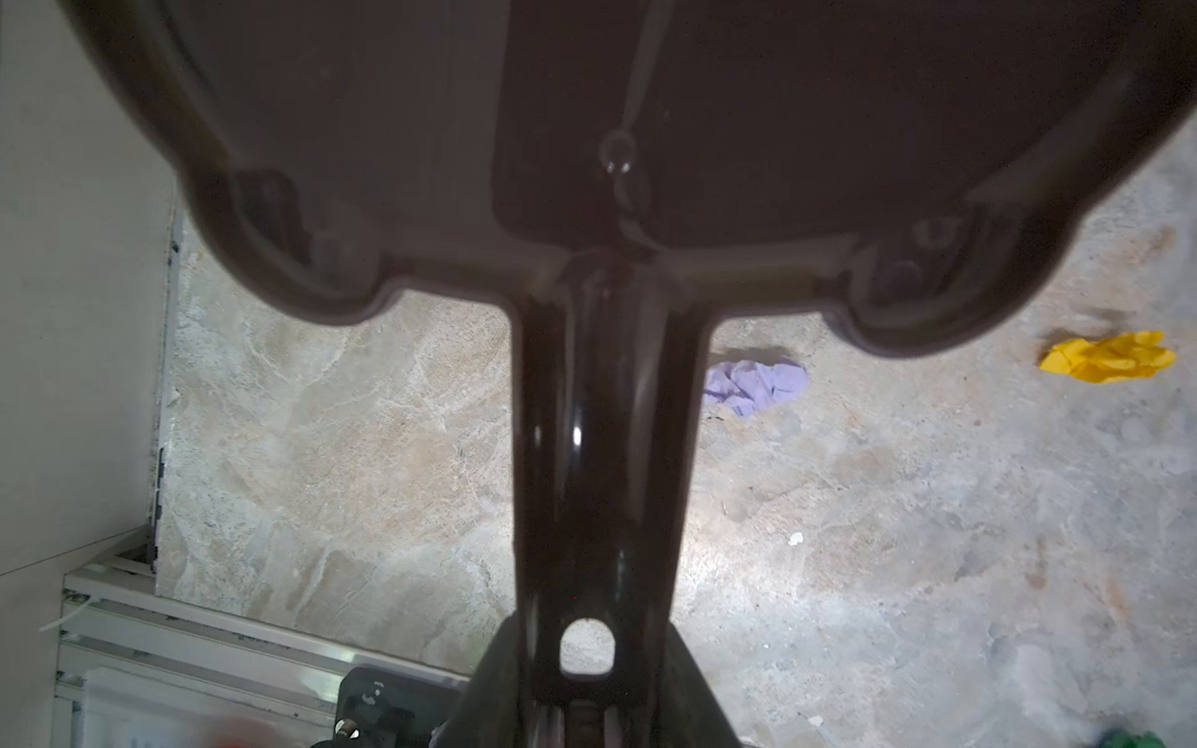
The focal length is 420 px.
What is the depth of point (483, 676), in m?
0.069
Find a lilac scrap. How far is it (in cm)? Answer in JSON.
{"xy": [750, 385], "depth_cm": 22.9}
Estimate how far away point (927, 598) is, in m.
0.249
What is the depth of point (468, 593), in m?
0.273
